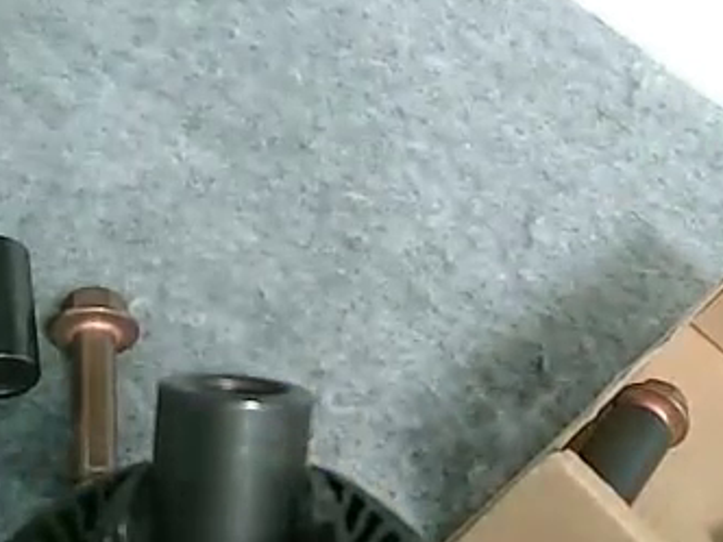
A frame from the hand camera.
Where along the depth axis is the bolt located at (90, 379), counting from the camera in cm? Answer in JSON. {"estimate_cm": 20.8}
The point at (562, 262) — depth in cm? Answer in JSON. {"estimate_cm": 32.3}
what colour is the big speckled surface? bluish grey
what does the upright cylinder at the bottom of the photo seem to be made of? dark metal
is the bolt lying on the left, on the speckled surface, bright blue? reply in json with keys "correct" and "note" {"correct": false, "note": "that bolt isn't blue, it's a coppery brown"}
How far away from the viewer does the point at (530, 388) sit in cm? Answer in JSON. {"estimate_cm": 27.7}
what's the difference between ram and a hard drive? ram holds data temporarily while the computer is using it, while a hard drive keeps it even when the power is off.
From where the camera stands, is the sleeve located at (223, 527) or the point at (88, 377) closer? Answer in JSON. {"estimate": "sleeve located at (223, 527)"}
